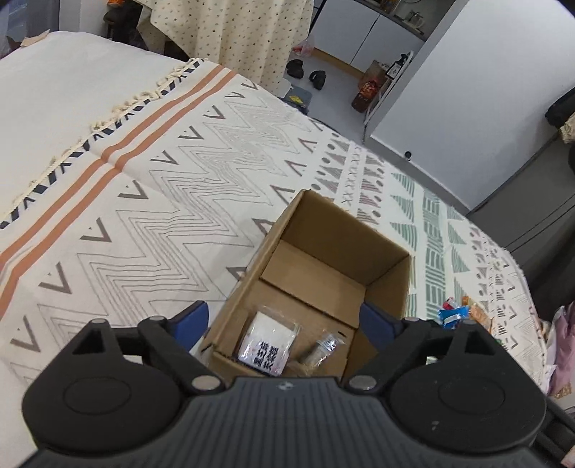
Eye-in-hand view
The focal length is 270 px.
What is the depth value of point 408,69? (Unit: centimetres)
116.3 cm
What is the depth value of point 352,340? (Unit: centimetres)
30.7 cm
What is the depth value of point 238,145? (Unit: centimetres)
44.1 cm
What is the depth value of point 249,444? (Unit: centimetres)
4.1 cm
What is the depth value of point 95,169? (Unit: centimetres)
30.9 cm
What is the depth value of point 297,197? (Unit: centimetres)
28.1 cm
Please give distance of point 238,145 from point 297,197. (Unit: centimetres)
22.1 cm
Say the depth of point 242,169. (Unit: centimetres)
41.2 cm
